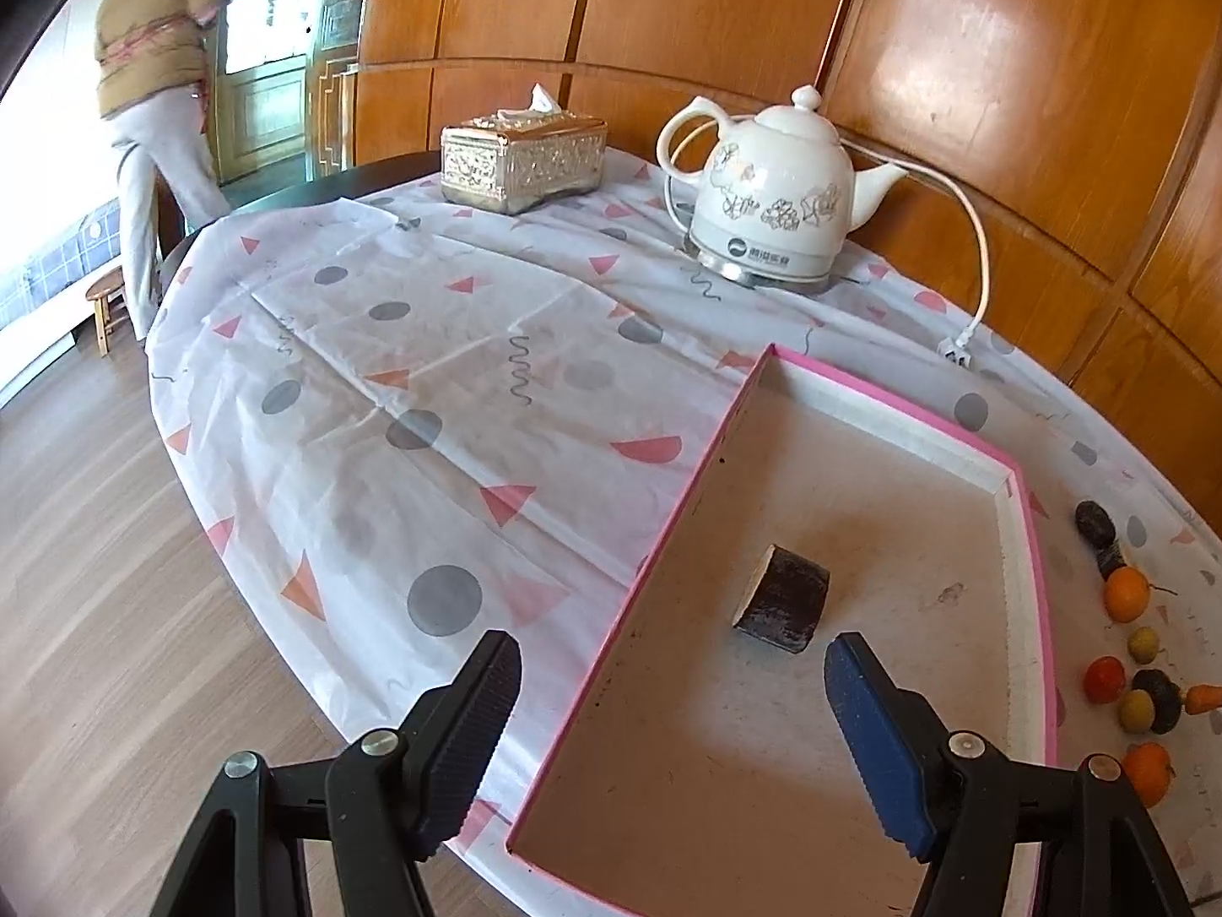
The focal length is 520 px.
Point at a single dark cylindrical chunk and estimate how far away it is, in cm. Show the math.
Position in the image: (783, 599)
Edge pixels: (766, 643), (803, 557)
Size in pixels = √((803 − 766)² + (643 − 557)²) = 94 px
Actual size ≈ 3.5 cm
Distance = focal length × actual size ÷ size in pixels = 520 × 3.5 ÷ 94 = 19.4 cm
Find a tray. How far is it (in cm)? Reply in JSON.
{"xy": [1035, 570], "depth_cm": 23.1}
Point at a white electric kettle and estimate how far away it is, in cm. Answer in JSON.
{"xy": [777, 190], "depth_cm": 38.5}
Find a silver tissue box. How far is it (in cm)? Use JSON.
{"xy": [524, 160], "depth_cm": 44.8}
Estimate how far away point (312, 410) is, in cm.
24.0
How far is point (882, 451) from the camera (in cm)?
31.0
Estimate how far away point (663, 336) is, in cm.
35.0
